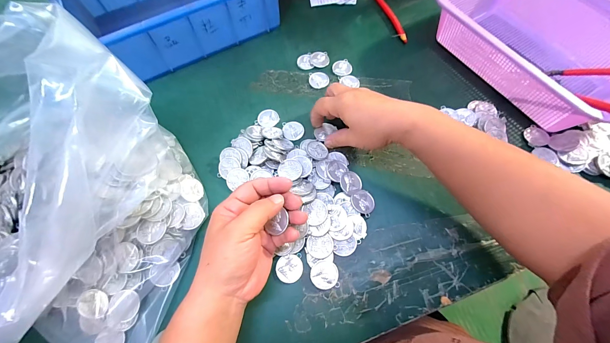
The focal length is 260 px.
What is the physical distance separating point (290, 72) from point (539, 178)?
325 mm

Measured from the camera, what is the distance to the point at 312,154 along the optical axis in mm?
327

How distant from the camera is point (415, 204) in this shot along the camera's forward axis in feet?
1.038

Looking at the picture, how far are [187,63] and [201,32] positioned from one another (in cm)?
5.4

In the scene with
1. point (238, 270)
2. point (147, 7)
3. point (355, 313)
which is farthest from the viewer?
point (147, 7)

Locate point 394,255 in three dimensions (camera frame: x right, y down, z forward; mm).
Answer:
(99, 93, 290)

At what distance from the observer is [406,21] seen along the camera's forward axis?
434mm

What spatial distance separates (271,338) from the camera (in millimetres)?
262

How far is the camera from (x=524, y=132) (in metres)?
0.348

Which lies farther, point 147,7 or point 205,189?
point 147,7

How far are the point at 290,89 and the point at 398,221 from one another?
23.6 cm

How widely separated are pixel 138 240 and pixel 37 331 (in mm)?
123

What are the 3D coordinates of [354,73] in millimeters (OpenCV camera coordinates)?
(74, -149, 393)

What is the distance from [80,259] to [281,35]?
1.290ft

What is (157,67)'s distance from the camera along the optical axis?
0.382 m

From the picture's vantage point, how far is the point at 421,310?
0.270 metres

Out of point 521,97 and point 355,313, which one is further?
point 521,97

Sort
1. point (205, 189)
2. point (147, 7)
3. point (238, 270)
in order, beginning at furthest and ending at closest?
point (147, 7)
point (205, 189)
point (238, 270)

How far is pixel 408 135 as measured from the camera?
0.840ft

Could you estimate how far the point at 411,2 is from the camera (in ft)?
1.486

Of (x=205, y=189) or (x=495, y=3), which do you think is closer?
(x=205, y=189)

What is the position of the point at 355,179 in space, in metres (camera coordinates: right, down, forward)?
(0.063, 0.009, 0.322)

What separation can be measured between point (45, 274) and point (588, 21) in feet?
2.190
